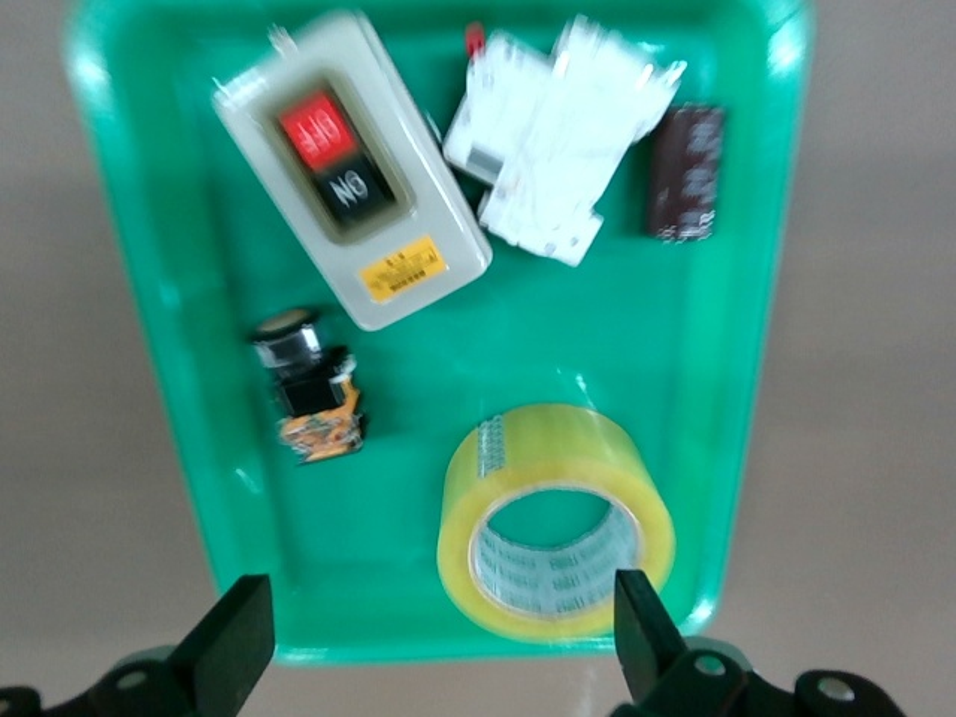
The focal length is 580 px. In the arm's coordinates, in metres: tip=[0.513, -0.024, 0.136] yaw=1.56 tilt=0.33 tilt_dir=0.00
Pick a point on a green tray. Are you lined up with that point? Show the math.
Green tray: at (662, 347)
Where the gripper would land: (459, 383)
Error right in the image ≈ 0.098 m
Error up in the image ≈ 0.017 m
Image right, in the arm's axes = (cos(yaw), sin(yaw)) = (cos(1.56), sin(1.56)) = (0.011, 1.000)
Image up, in the arm's axes = (-sin(yaw), cos(yaw)) = (-1.000, 0.011)
Move = error right · image right + error up · image up = 0.098 · (0.011, 1.000) + 0.017 · (-1.000, 0.011) = (-0.016, 0.098) m
New position = tip + move = (0.513, -0.024) + (-0.016, 0.098) = (0.497, 0.074) m
Distance to move = √((-0.016)² + 0.098²) = 0.099 m
Lined up (within 0.02 m)? 0.099 ≥ 0.02, so no
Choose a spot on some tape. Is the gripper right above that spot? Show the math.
Tape: at (535, 593)
Where the gripper would land: (459, 383)
Error right in the image ≈ 0.037 m
Error up in the image ≈ -0.107 m
Image right, in the arm's axes = (cos(yaw), sin(yaw)) = (cos(1.56), sin(1.56)) = (0.011, 1.000)
Image up, in the arm's axes = (-sin(yaw), cos(yaw)) = (-1.000, 0.011)
Move = error right · image right + error up · image up = 0.037 · (0.011, 1.000) + (-0.107) · (-1.000, 0.011) = (0.107, 0.036) m
New position = tip + move = (0.513, -0.024) + (0.107, 0.036) = (0.620, 0.012) m
Distance to move = √(0.107² + 0.036²) = 0.113 m
Lined up (within 0.02 m)? 0.113 ≥ 0.02, so no
